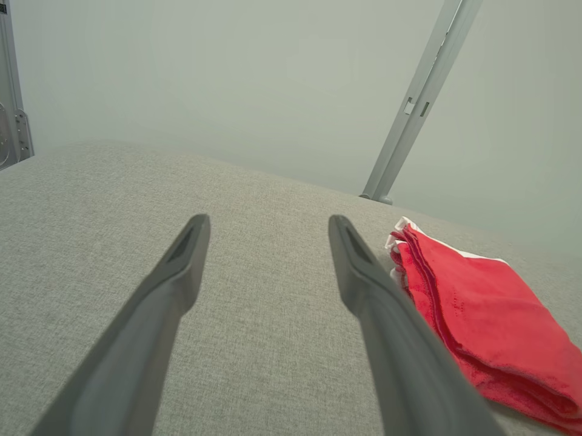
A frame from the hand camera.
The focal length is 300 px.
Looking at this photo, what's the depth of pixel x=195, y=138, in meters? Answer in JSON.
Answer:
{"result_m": 0.762}
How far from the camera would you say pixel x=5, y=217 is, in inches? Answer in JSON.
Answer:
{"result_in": 9.8}
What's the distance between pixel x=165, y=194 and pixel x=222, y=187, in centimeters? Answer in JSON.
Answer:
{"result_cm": 7.6}
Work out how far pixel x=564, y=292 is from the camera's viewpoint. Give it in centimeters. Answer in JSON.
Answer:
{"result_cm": 39.6}
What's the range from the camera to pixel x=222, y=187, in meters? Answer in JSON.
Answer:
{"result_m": 0.386}
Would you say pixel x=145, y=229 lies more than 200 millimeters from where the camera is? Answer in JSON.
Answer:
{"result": true}
